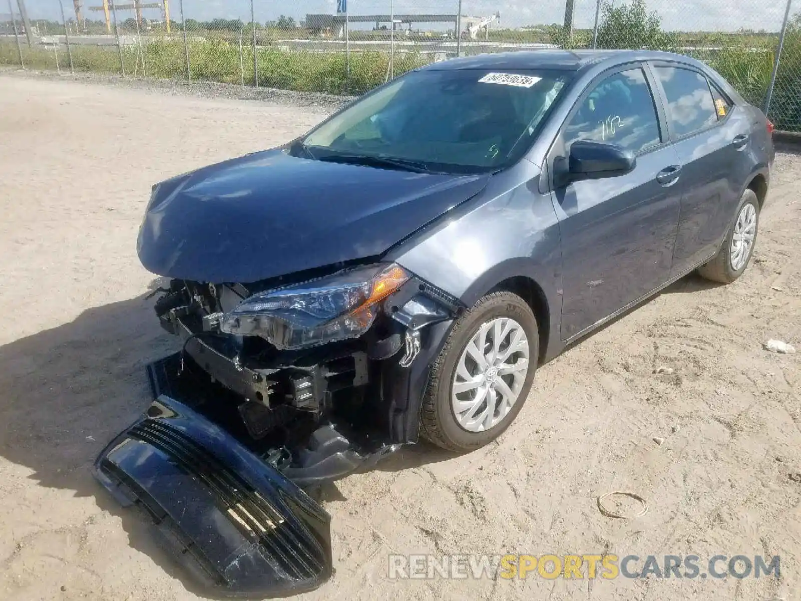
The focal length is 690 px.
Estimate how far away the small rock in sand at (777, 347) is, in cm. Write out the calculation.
Edges: (763, 344), (795, 350)
Actual size ≈ 20.2 cm
Apparent size = √((795 - 763)² + (350 - 344)²) = 33 px
Distance = focal length · actual size / apparent size = 690 · 20.2 / 33 = 422.4 cm
